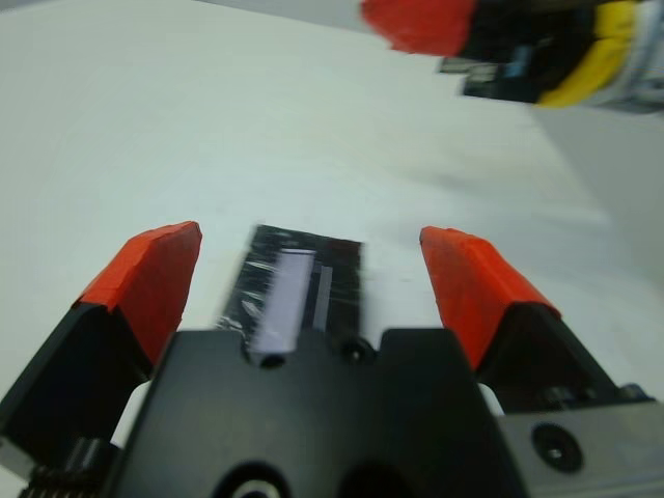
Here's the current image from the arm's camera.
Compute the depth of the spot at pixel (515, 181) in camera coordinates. 29.8 centimeters.
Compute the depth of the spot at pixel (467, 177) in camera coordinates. 29.0 centimeters.
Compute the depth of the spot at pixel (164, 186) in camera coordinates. 22.4 centimeters.
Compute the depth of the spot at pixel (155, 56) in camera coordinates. 41.2 centimeters.
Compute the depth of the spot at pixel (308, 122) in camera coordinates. 32.8 centimeters.
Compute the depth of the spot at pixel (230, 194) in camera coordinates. 22.7 centimeters.
